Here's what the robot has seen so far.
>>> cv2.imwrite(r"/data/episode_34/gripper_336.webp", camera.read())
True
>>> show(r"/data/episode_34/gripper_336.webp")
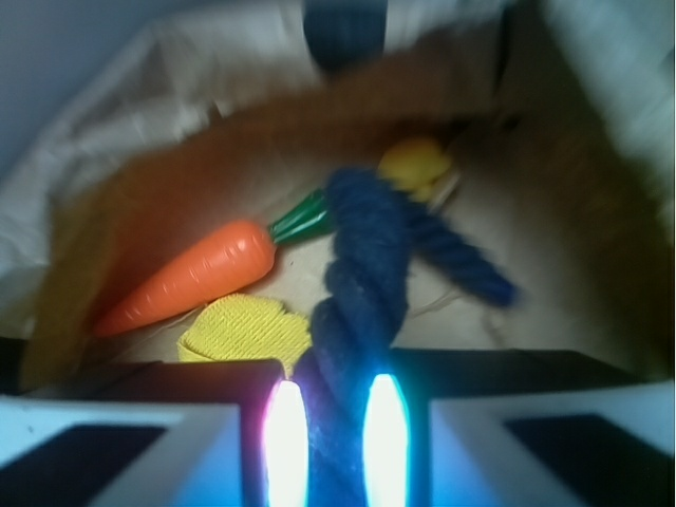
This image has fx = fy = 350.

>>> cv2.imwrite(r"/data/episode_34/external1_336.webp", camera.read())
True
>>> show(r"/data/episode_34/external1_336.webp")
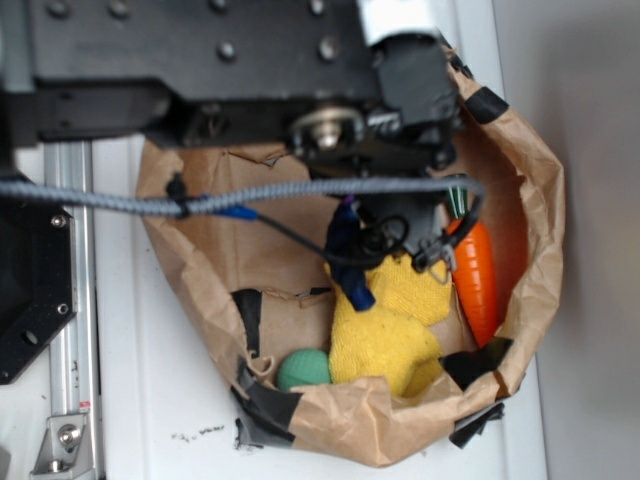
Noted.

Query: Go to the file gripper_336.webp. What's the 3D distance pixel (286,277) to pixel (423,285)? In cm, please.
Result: Around 6.5 cm.
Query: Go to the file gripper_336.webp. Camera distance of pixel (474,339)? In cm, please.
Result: 15.8 cm or so.
